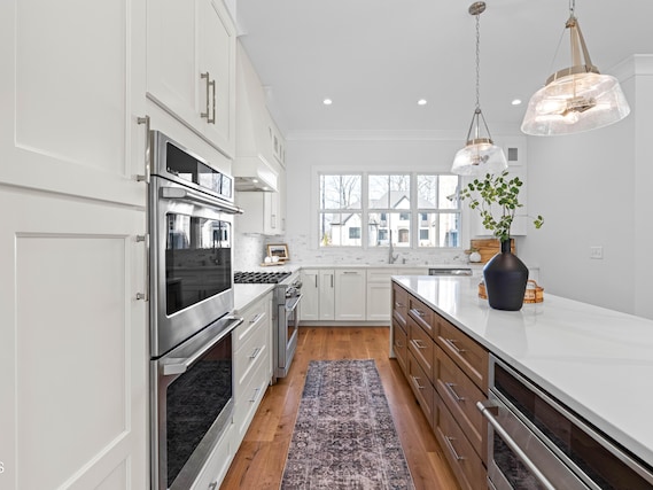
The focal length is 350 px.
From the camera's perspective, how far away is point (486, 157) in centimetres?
272

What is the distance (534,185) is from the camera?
16.0 ft

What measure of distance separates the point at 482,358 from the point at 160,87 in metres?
1.40

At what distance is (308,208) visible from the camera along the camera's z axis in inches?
208

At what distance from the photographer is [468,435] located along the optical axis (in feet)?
4.65

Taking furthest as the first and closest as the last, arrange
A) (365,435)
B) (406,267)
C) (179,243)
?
1. (406,267)
2. (365,435)
3. (179,243)

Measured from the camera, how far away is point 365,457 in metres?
1.90

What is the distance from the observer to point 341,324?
492cm

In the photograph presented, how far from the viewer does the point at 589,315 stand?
1.61 meters

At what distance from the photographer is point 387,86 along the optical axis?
369 cm

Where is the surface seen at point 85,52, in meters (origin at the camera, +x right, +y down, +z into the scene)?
(-0.50, -0.40, 0.75)

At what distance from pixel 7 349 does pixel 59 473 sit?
29 cm

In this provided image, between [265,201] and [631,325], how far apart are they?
326 cm

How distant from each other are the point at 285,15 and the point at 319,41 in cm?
40

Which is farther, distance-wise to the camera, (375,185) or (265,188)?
(375,185)

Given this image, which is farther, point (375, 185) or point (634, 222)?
point (375, 185)

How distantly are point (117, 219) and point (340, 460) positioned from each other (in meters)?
1.68

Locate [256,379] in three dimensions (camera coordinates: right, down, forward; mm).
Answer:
(-449, 865, 2280)

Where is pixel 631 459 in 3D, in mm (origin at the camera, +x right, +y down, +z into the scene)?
(564, 397, 639)

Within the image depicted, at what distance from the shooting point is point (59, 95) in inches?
26.6

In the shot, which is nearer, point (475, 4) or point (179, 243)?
point (179, 243)

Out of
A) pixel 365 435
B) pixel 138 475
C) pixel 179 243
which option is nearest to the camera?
pixel 138 475

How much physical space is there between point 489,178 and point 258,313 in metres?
1.58
